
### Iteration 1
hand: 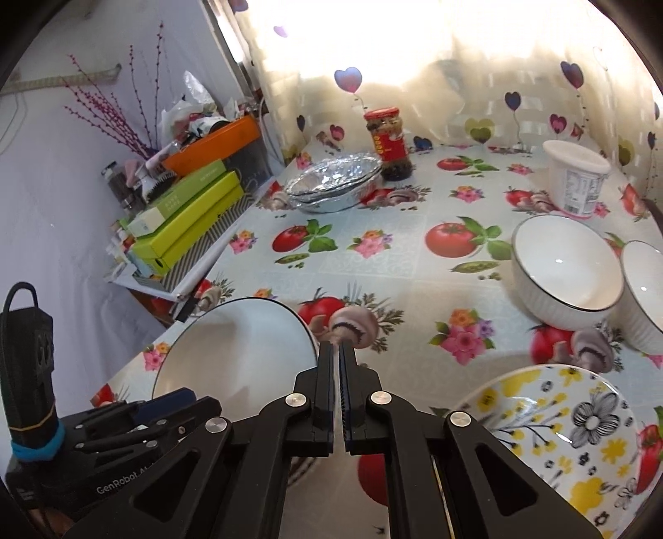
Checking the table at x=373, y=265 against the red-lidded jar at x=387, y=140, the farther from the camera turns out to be the red-lidded jar.
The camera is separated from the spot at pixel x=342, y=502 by 136 mm.

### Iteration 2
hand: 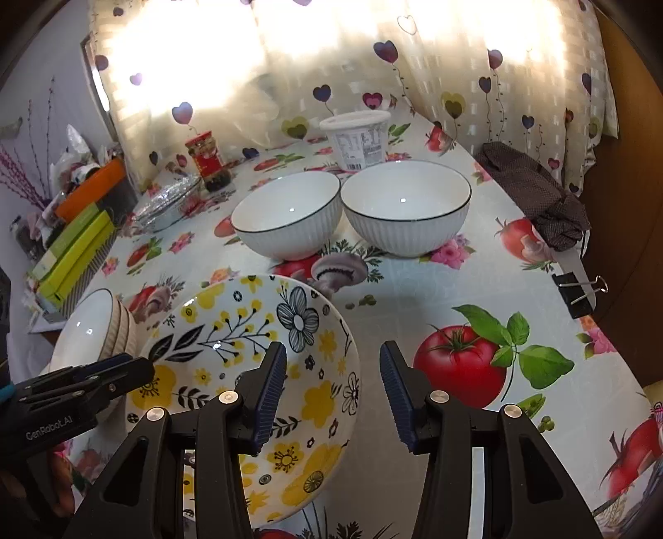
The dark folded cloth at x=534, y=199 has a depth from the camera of 426 mm.
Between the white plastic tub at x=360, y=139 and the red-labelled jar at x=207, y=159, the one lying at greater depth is the red-labelled jar.
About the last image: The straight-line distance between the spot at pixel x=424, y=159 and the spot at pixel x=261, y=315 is 362 mm.
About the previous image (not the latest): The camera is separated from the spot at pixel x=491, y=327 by 194 mm.
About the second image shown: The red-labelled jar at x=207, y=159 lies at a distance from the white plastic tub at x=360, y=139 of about 331 mm.
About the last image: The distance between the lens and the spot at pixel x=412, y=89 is 457 mm.
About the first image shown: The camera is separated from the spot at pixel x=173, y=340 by 333 mm.
